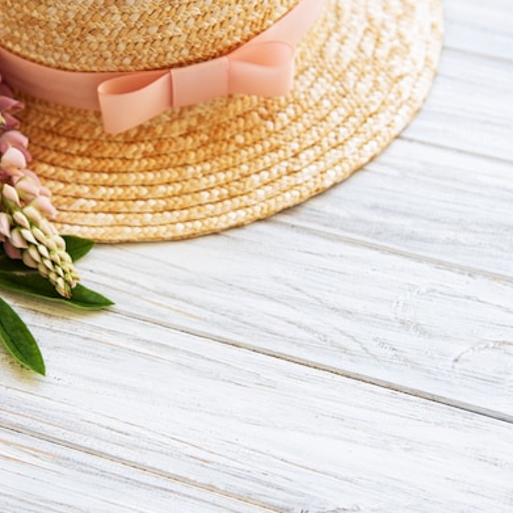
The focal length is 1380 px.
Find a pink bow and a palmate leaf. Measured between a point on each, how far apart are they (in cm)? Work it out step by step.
Pink bow: at (196, 83), depth ≈ 64.8 cm
Palmate leaf: at (15, 281), depth ≈ 64.2 cm
Difference in the image plane ≈ 12.6 cm
Depth difference = 64.8 − 64.2 = 0.6 cm
Distance = √(difference in the image plane² + depth difference²) = √(12.6² + 0.6²) = 12.6 cm
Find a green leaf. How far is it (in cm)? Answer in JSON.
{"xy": [46, 289], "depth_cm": 63.8}
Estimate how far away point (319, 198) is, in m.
0.67
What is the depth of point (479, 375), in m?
0.60
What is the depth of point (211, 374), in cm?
61.4
